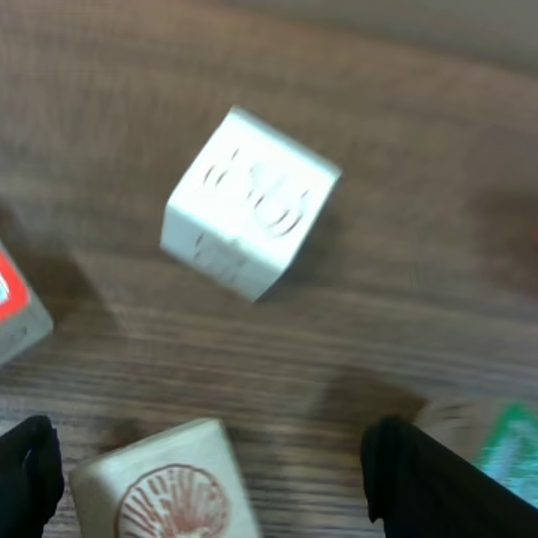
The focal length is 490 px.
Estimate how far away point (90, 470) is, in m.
0.087
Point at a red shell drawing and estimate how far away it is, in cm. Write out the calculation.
Pixel: (177, 507)
Edges: (121, 501), (227, 501)
Size in pixels = 227 - 121 = 106 px
Actual size: about 1.9 cm
Depth = focal length * actual size / size in pixels = 490 * 1.9 / 106 = 8.8 cm
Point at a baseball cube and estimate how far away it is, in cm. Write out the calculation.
Pixel: (253, 189)
Edges: (187, 171), (303, 240)
Size in pixels = sqrt((303 - 187)^2 + (240 - 171)^2) = 135 px
Actual size: about 3.1 cm
Depth = focal length * actual size / size in pixels = 490 * 3.1 / 135 = 11.3 cm
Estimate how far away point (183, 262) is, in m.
0.138
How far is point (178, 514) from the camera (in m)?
0.086
